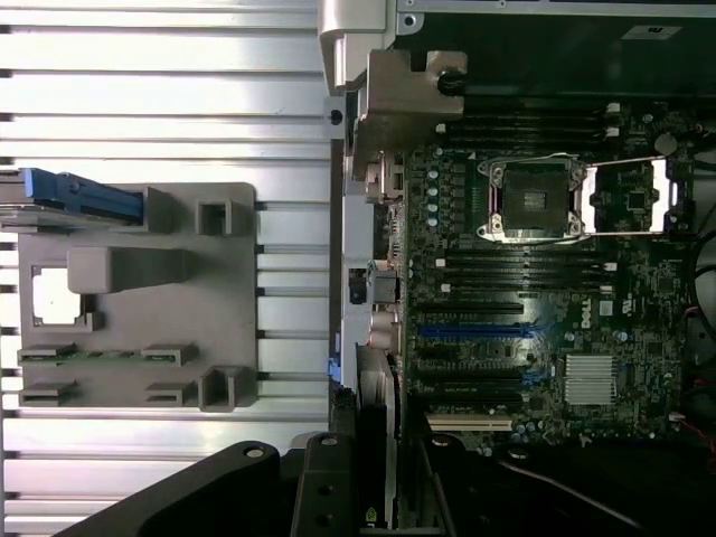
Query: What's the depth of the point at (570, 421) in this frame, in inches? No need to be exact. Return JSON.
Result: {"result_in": 16}
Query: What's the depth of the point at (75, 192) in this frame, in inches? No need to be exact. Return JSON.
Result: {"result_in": 11}
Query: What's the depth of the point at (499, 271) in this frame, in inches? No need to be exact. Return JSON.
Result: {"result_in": 15}
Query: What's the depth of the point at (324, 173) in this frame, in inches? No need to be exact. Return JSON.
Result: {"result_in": 16}
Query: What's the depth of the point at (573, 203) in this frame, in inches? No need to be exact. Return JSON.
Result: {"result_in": 15}
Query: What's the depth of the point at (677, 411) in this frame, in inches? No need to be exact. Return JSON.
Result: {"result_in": 16}
